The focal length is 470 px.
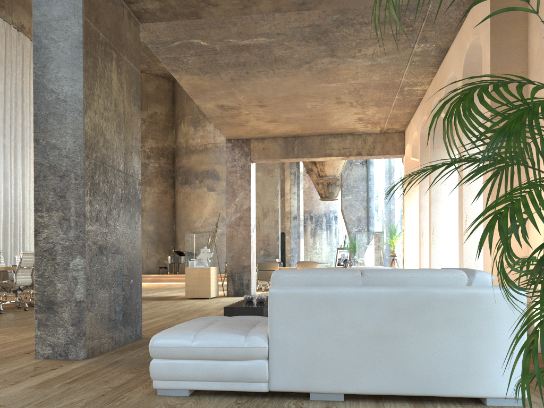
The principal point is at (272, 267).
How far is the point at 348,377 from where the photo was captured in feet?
8.29

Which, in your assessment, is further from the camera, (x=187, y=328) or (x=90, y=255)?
(x=90, y=255)

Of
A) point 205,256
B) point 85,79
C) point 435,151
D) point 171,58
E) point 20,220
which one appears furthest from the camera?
point 205,256

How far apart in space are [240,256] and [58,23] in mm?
7890

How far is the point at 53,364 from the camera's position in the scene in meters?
3.55

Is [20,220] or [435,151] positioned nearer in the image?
[435,151]

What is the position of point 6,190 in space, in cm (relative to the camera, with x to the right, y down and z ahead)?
(-854, -246, 1499)

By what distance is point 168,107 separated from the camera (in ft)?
88.4

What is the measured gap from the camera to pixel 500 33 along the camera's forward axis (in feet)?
16.3

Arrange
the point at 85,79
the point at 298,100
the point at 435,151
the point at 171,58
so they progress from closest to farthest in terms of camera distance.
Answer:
the point at 85,79 → the point at 171,58 → the point at 435,151 → the point at 298,100

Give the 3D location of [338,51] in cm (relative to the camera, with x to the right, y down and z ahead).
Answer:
(96, -313, 677)

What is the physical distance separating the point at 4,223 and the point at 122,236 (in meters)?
12.8

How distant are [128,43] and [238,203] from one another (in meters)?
6.90

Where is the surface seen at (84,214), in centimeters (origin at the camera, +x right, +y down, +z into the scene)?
(-150, -42, 374)

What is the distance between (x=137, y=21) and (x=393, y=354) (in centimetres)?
426

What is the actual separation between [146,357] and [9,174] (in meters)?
14.0

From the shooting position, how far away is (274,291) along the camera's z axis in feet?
8.48

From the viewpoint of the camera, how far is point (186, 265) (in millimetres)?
40663

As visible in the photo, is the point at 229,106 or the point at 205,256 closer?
the point at 229,106

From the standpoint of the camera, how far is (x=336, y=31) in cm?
620

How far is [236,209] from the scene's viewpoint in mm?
11411

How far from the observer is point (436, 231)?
26.4ft

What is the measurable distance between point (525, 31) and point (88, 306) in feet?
17.0
